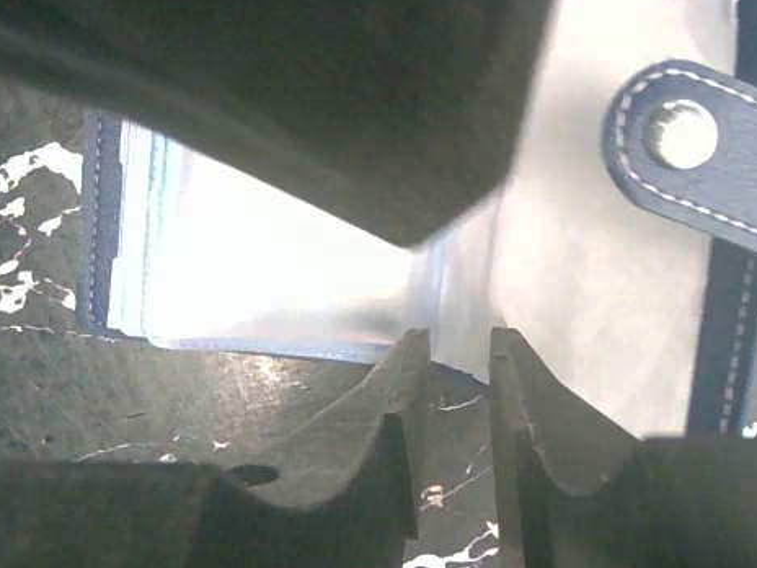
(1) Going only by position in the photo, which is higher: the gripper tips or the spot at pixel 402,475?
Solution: The gripper tips
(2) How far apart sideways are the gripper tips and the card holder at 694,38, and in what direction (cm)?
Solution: 6.3 centimetres right
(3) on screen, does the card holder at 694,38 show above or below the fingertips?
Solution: Above
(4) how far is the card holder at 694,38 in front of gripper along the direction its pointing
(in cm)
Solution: Around 6.4 centimetres
